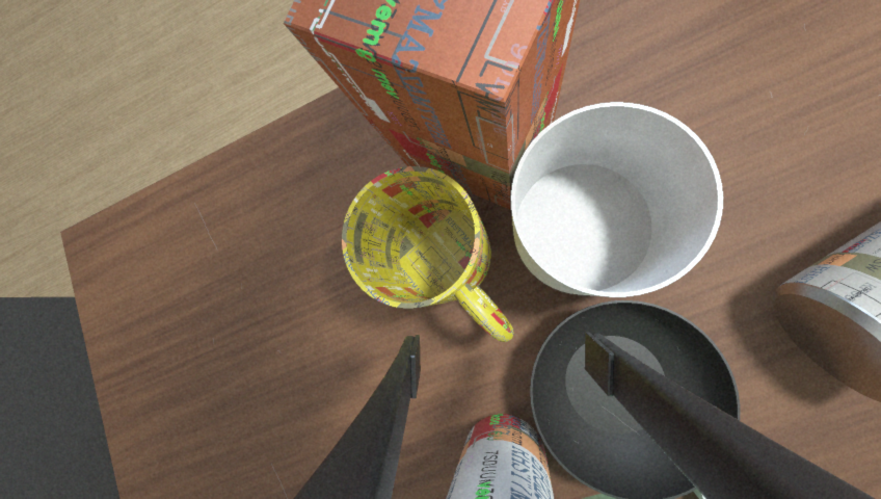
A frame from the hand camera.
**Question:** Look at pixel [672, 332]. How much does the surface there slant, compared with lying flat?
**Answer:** 55°.

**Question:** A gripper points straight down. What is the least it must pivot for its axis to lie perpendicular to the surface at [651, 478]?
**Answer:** 63°.

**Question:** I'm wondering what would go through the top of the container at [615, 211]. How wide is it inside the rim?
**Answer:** 88 mm.

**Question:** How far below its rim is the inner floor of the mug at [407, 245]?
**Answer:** 90 mm.

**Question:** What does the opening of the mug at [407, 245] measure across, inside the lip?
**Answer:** 66 mm.

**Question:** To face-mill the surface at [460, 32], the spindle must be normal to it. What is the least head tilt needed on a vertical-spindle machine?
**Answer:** 0°.

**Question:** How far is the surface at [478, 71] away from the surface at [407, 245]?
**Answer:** 176 mm.

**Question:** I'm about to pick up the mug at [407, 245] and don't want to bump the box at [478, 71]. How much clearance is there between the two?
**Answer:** 13 mm.

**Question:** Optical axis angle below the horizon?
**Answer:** 77°.

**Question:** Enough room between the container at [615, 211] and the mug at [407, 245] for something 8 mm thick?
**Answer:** Yep.

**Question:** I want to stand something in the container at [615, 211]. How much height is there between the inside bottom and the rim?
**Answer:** 85 mm.

